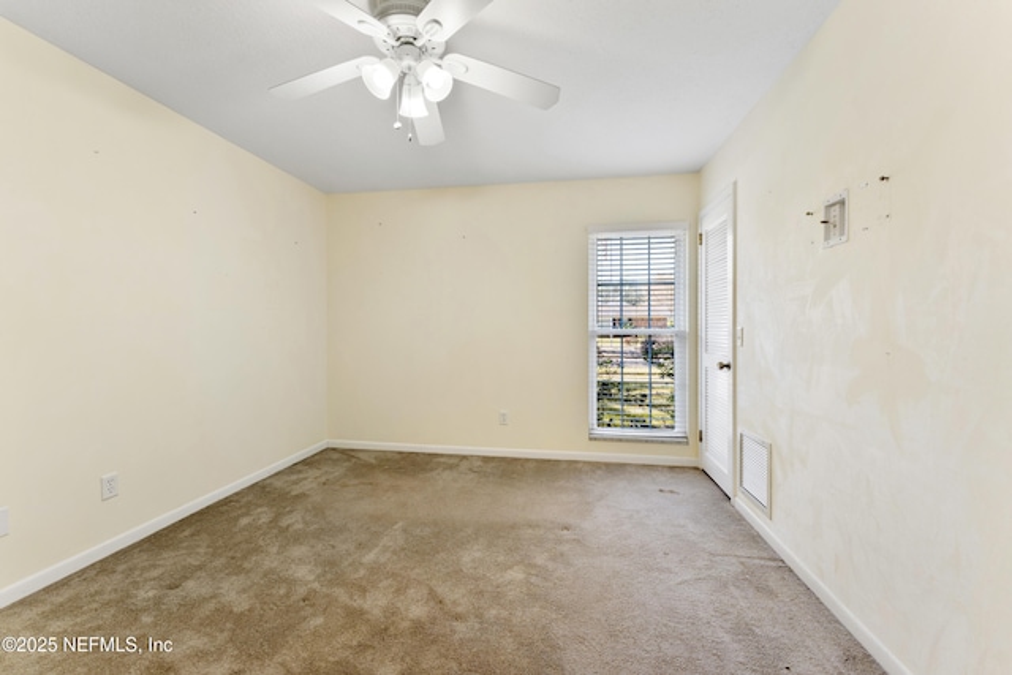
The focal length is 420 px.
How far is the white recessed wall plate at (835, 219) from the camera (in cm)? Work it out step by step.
Opposite edges: (834, 197), (834, 245)
Physical span ≈ 19.3 cm
Span in pixels = 245 - 197 = 48 px
Distance from the camera = focal length · physical span / span in pixels = 420 · 19.3 / 48 = 168.9 cm
